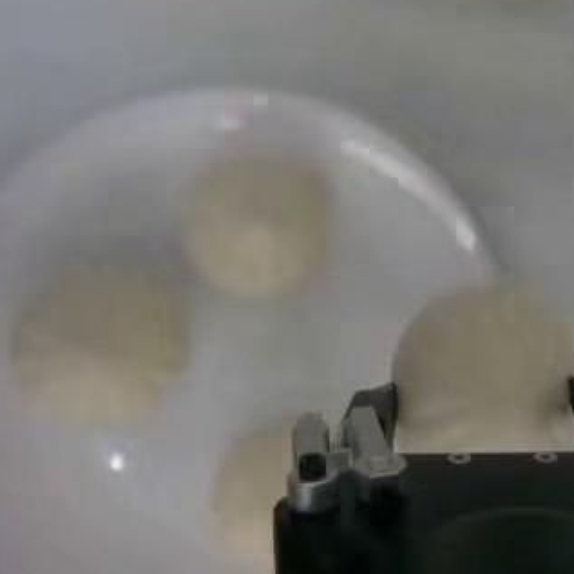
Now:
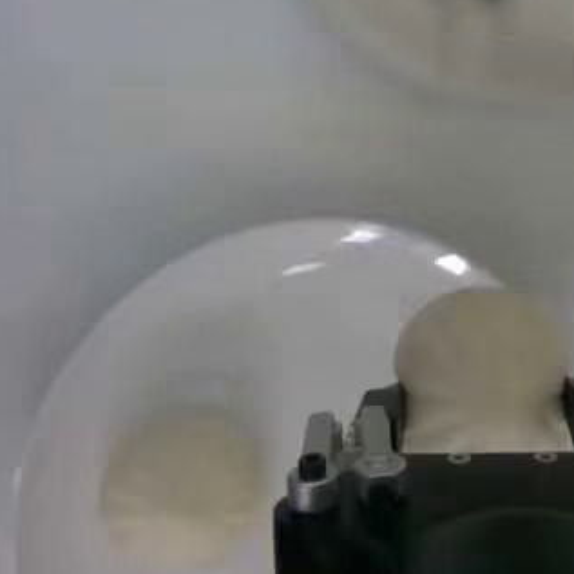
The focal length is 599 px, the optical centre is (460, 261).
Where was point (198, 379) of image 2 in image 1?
[123, 235]
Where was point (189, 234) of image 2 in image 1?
[121, 93]
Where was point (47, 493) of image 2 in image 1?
out of view
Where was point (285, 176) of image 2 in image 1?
[224, 46]
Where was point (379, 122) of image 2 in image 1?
[322, 4]
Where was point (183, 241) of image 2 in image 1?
[115, 99]
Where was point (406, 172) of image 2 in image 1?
[347, 56]
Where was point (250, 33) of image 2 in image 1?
out of view
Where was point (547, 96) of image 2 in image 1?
out of view
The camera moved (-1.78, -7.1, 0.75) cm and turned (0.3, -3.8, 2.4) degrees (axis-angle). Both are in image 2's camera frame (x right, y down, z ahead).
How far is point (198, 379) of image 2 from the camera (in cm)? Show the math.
In image 1: (123, 235)
Lens distortion: small
Corrected for the turn = (123, 235) rotated by (-0.3, 3.8, -2.4) degrees = (173, 252)
Disparity in y = 252 − 379 = -127 px
Pixels from centre = 252 − 261 = -9 px
Depth = (focal length × move down − pixels from centre × move ahead) / disparity = (599 × (-7.1) − (-9) × 0.75) / (-127) = (-4252.9 − (-6.75)) / (-127) = -4246.15 / (-127) = 33.4 cm
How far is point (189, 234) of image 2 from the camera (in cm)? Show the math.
In image 1: (121, 93)
Lens distortion: small
Corrected for the turn = (121, 93) rotated by (-0.3, 3.8, -2.4) degrees = (166, 115)
Disparity in y = 115 − 234 = -119 px
Pixels from centre = 115 − 261 = -146 px
Depth = (focal length × move down − pixels from centre × move ahead) / disparity = (599 × (-7.1) − (-146) × 0.75) / (-119) = (-4252.9 − (-109.5)) / (-119) = -4143.4 / (-119) = 34.8 cm
